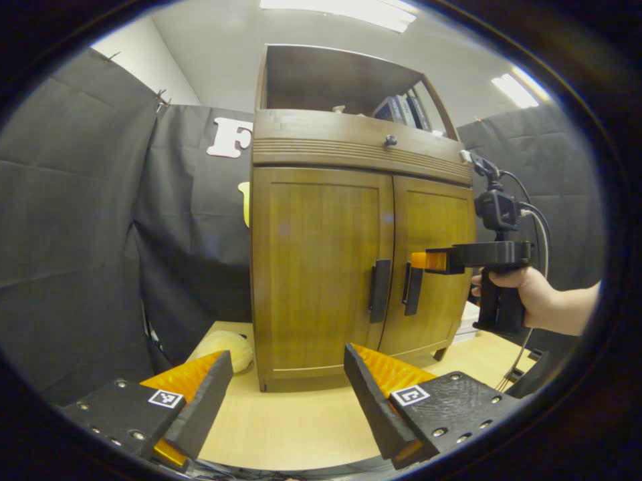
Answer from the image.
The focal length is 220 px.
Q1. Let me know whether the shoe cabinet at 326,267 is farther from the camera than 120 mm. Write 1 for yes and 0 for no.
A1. 1

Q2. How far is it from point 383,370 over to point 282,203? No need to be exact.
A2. about 251 mm

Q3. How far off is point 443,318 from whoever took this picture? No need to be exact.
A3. about 366 mm

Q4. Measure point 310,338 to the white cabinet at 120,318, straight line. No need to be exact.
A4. can't see any white cabinet

